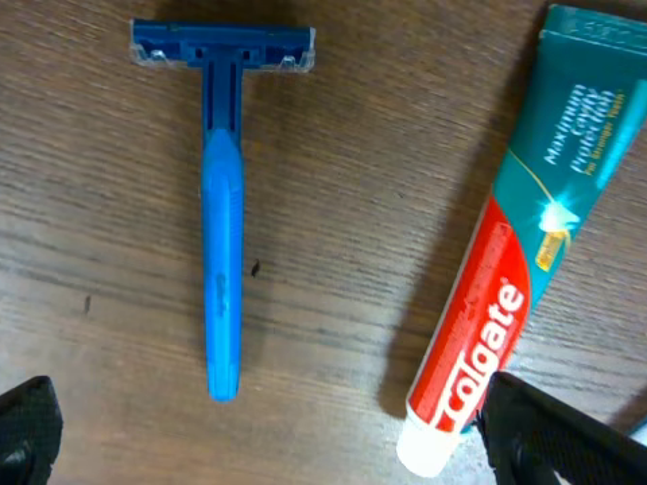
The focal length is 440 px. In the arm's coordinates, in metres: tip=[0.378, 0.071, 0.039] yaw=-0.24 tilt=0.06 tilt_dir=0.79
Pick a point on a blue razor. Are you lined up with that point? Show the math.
Blue razor: pixel (227, 49)
Spot straight below the gripper: (268, 288)
Offset right in the image: about -0.010 m
Offset up in the image: about 0.070 m
Image right, in the arm's axes = (cos(yaw), sin(yaw)) = (cos(-0.24), sin(-0.24)) = (0.971, -0.238)
Image up, in the arm's axes = (-sin(yaw), cos(yaw)) = (0.238, 0.971)
Move = offset right * image right + offset up * image up = -0.010 * (0.971, -0.238) + 0.070 * (0.238, 0.971) = (0.007, 0.070) m
Goal = tip + move = (0.378, 0.071) + (0.007, 0.070) = (0.385, 0.141) m
Distance to move = sqrt(0.007^2 + 0.070^2) = 0.070 m
Lined up (within 0.02 m)? 0.070 >= 0.02, so no
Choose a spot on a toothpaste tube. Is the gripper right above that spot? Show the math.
Toothpaste tube: pixel (611, 59)
Spot straight below the gripper: (268, 288)
Offset right in the image: about 0.084 m
Offset up in the image: about 0.069 m
Image right, in the arm's axes = (cos(yaw), sin(yaw)) = (cos(-0.24), sin(-0.24)) = (0.971, -0.238)
Image up, in the arm's axes = (-sin(yaw), cos(yaw)) = (0.238, 0.971)
Move = offset right * image right + offset up * image up = 0.084 * (0.971, -0.238) + 0.069 * (0.238, 0.971) = (0.098, 0.047) m
Goal = tip + move = (0.378, 0.071) + (0.098, 0.047) = (0.476, 0.118) m
Distance to move = sqrt(0.098^2 + 0.047^2) = 0.109 m
Lined up (within 0.02 m)? 0.109 >= 0.02, so no
